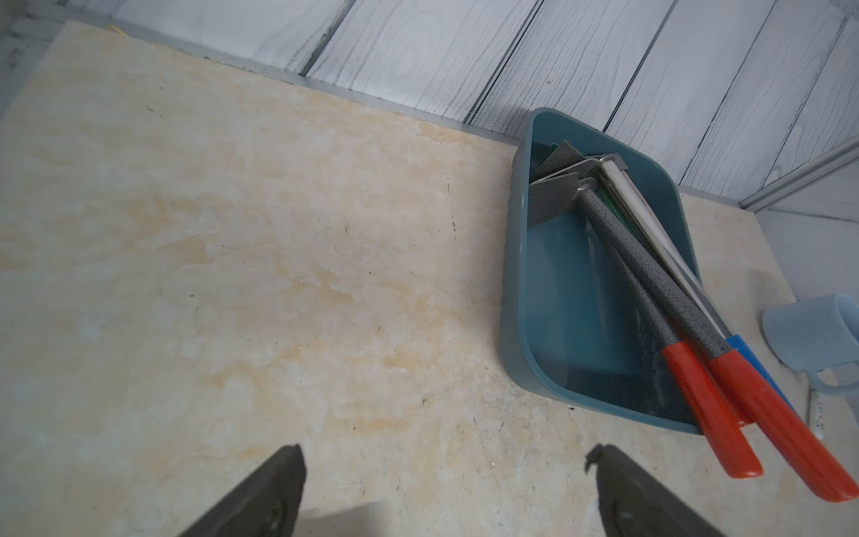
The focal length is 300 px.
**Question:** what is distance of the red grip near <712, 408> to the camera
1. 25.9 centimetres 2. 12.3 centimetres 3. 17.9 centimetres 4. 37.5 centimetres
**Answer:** 1.

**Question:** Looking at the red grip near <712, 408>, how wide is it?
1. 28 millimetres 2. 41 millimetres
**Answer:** 1.

